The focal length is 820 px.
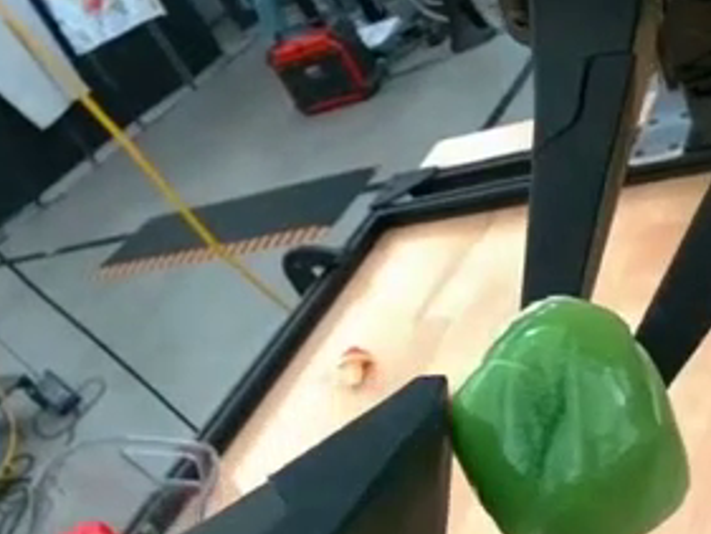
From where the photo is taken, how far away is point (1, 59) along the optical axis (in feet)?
16.966

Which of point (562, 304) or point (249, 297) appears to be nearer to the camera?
point (562, 304)

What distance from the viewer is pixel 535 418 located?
0.289 feet

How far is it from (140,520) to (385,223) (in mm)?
382

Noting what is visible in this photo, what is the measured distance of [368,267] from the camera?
0.837 metres

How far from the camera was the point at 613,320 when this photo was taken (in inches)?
3.73

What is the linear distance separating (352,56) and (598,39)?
4.461 meters

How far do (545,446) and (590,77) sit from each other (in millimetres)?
53

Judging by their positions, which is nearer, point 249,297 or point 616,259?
point 616,259

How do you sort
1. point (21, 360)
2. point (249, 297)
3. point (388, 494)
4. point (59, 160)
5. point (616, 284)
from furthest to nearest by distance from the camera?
point (59, 160)
point (21, 360)
point (249, 297)
point (616, 284)
point (388, 494)

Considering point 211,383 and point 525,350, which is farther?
point 211,383

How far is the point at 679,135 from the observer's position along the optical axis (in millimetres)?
695

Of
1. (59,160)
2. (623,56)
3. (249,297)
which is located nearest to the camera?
(623,56)

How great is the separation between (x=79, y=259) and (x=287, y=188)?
125.0 centimetres

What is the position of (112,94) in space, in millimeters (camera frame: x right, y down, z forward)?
(-1599, -1168, 6051)

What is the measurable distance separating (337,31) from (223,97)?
162.8 centimetres

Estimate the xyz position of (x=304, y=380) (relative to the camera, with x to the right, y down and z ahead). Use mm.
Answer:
(-40, 97, 722)

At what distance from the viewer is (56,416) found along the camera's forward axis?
309.0 centimetres

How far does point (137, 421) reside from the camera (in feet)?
9.152

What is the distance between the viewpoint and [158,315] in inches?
134.83

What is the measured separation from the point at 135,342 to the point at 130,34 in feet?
11.557

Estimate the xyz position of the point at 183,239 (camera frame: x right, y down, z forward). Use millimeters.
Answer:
(-762, -126, 4028)

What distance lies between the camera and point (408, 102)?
4.127 m
